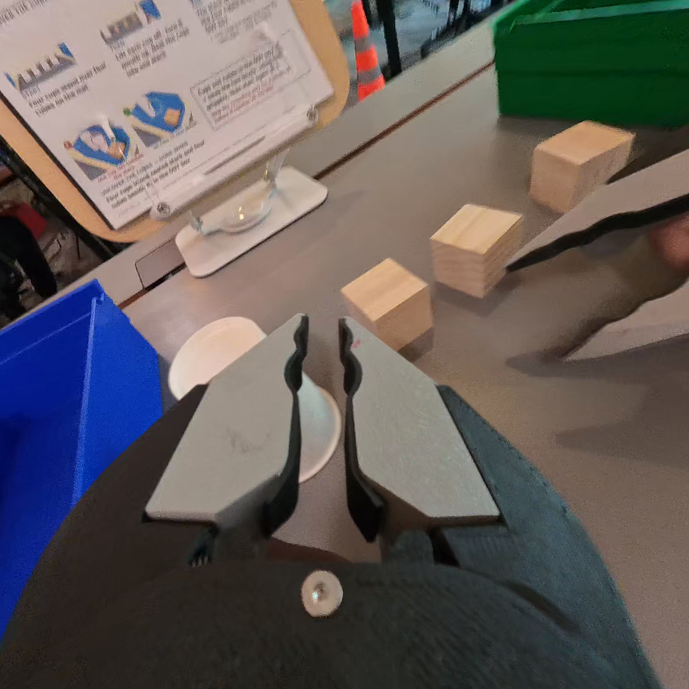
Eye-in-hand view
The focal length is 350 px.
farther target (point x=504, y=428, the white stand at x=251, y=223): The white stand at x=251, y=223.
depth difference (the green bin at x=606, y=62 farther than the grey table at x=539, y=452): 14.4 centimetres.
nearer of the white paper cup at x=215, y=349 and the blue bin at x=22, y=430: The white paper cup.
estimated 3D distance, the white paper cup at x=215, y=349 to the blue bin at x=22, y=430: 35.7 centimetres.
real distance the grey table at x=539, y=452 to the white stand at x=251, y=223: 44.4 centimetres.
point x=681, y=175 depth beyond point x=601, y=578: 13.2 centimetres.
depth to point x=336, y=51: 39.4 centimetres.
farther object (point x=216, y=251 | point x=43, y=285): Point x=43, y=285.
